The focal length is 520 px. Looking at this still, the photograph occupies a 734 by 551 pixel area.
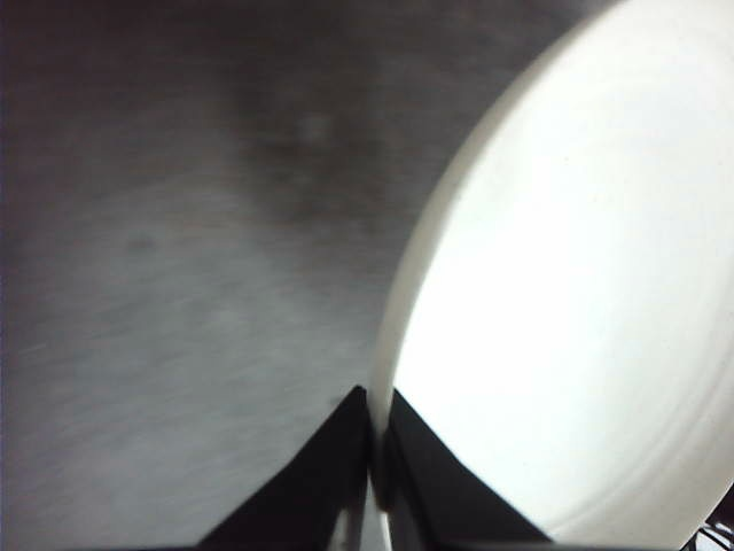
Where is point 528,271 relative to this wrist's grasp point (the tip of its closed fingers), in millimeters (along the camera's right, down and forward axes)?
(44, -31, 32)

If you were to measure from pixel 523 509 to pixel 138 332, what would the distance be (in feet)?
0.53

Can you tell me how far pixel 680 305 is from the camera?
20.2cm

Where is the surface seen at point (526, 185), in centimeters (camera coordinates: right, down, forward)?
(4.1, -2.4, 14.1)

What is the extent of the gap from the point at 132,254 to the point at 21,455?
0.09m

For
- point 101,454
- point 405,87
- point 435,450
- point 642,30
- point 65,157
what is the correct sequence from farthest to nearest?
point 405,87 > point 101,454 > point 65,157 > point 642,30 > point 435,450

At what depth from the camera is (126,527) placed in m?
0.23

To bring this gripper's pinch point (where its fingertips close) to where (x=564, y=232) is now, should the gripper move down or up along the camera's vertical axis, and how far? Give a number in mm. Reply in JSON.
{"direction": "up", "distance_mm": 43}

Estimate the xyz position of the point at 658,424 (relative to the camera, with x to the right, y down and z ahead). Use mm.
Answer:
(118, 62, 219)

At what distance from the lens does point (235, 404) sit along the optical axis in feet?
0.79

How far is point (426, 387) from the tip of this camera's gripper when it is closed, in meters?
0.03

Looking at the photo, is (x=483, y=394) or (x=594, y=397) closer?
(x=483, y=394)

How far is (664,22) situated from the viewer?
13.3 centimetres

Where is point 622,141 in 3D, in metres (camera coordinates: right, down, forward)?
(0.071, -0.039, 0.151)

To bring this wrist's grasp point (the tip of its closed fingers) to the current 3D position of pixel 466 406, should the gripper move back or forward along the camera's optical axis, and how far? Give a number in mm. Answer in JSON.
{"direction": "forward", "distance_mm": 34}

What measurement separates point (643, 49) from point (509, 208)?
0.05 metres

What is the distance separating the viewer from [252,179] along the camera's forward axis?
0.731ft

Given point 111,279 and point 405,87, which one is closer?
point 111,279

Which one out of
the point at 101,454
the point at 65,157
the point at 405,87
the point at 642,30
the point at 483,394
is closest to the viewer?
the point at 642,30

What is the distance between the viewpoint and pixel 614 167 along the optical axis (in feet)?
0.51

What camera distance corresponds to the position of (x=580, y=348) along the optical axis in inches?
7.10

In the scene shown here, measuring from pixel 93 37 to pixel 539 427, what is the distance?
0.679 ft

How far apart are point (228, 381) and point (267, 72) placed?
13.6cm

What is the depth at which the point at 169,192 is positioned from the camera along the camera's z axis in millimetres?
207

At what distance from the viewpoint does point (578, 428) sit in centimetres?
19.4

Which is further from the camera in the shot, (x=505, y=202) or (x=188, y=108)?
(x=188, y=108)

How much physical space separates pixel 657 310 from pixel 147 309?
0.20m
